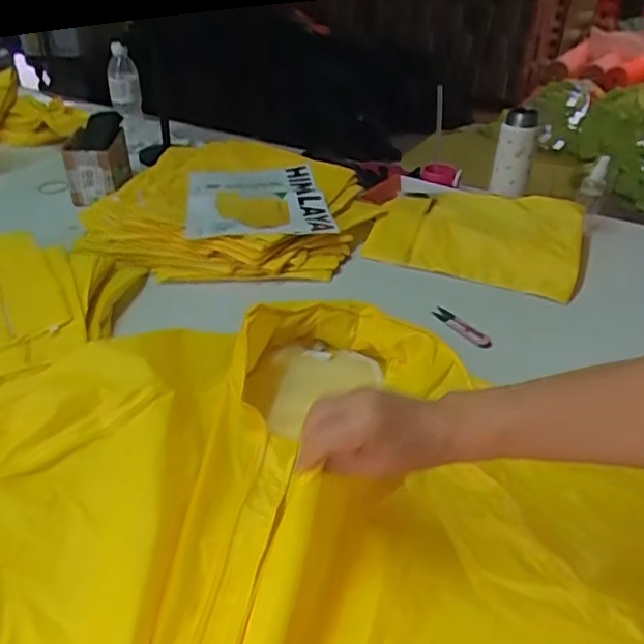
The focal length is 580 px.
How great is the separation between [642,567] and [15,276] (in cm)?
79.7

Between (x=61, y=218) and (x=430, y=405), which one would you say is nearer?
(x=430, y=405)

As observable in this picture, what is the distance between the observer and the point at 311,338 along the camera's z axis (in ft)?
2.343

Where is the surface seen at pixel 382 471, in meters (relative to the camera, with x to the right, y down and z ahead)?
(0.044, 0.109, 0.426)

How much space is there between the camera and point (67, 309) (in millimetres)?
735

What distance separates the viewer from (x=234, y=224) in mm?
881

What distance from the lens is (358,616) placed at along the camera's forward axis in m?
0.403

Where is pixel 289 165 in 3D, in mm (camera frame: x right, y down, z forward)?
(-64, -308, 1149)

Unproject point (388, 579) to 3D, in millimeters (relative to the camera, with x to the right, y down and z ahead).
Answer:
(50, 192, 437)

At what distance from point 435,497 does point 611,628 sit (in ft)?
0.513

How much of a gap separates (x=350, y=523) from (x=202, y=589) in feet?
0.408

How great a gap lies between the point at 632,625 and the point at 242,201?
2.563ft

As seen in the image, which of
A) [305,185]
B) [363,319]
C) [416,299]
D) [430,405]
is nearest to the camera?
[430,405]

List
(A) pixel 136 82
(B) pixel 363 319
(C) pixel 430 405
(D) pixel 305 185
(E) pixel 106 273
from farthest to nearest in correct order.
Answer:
(A) pixel 136 82 → (D) pixel 305 185 → (E) pixel 106 273 → (B) pixel 363 319 → (C) pixel 430 405

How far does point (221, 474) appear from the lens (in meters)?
0.543

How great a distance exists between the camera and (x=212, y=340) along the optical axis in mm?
711

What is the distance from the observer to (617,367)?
40.7cm

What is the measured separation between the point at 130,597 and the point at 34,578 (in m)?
0.073

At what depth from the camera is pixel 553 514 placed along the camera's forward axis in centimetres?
50.4

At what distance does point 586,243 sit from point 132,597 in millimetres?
911

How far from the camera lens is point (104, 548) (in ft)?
1.514

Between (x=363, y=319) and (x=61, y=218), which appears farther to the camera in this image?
(x=61, y=218)

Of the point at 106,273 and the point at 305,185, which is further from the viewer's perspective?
the point at 305,185
